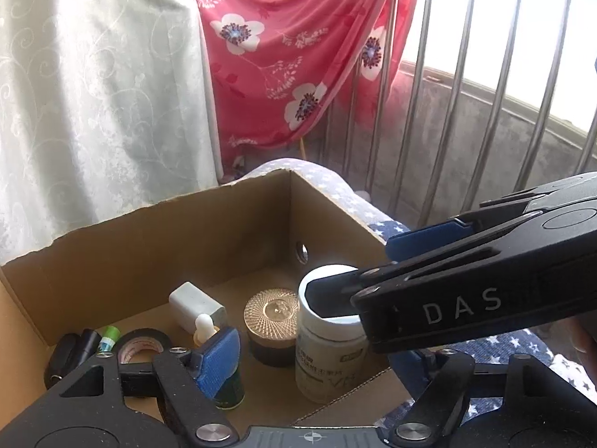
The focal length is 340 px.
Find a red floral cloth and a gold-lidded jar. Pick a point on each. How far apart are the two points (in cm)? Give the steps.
Red floral cloth: at (286, 26), depth ≈ 106.5 cm
Gold-lidded jar: at (271, 311), depth ≈ 28.0 cm
Offset in the image plane ≈ 91.9 cm
Depth offset = 106.5 − 28.0 = 78.5 cm
Total distance = √(offset in the image plane² + depth offset²) = √(91.9² + 78.5²) = 120.9 cm
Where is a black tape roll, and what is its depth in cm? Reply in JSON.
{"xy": [141, 339], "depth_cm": 27.7}
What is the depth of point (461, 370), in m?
0.09
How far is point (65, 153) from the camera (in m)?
0.64
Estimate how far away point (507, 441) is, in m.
0.05
